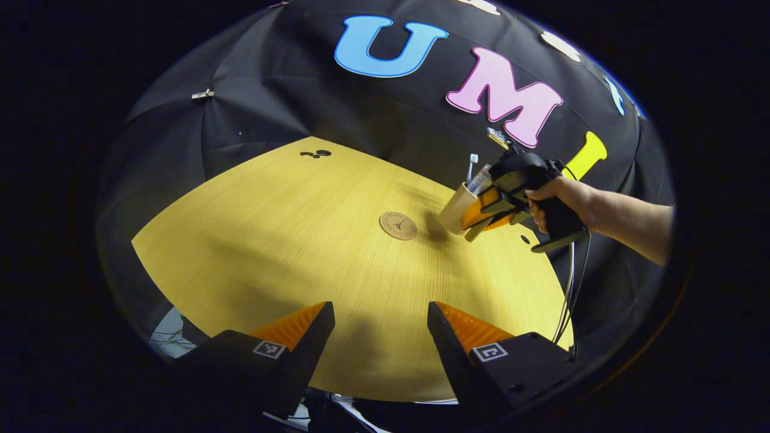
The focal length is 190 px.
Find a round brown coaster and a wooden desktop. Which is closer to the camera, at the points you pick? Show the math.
Round brown coaster: pixel (397, 225), depth ≈ 42.8 cm
Wooden desktop: pixel (313, 252), depth ≈ 29.0 cm
Depths: 29.0 < 42.8
Closer: wooden desktop
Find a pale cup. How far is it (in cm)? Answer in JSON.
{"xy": [454, 207], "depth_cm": 40.4}
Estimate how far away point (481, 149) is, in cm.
56.7
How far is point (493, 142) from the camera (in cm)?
53.0
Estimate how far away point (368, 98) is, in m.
0.517
